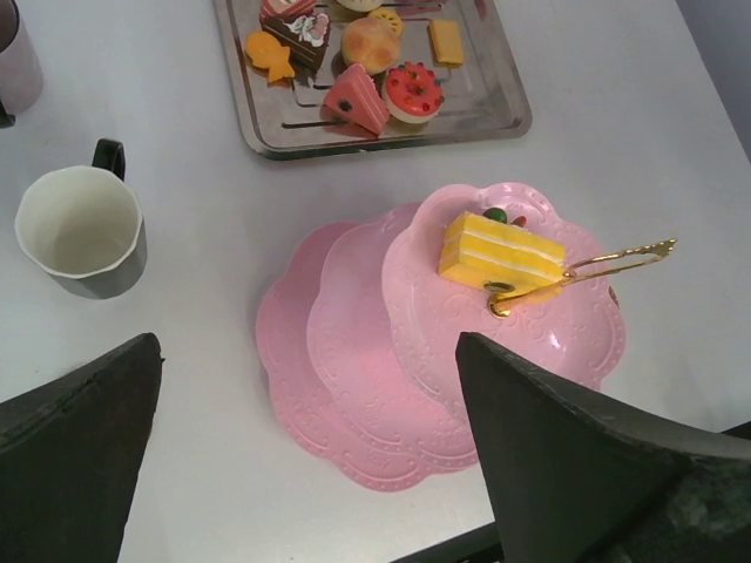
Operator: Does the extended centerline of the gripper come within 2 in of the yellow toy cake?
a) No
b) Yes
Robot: a
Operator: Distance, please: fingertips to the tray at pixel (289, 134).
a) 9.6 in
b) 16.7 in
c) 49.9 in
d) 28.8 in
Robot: b
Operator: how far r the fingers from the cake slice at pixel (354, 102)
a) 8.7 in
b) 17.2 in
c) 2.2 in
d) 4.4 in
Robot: b
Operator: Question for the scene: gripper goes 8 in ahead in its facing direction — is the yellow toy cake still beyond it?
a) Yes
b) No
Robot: b
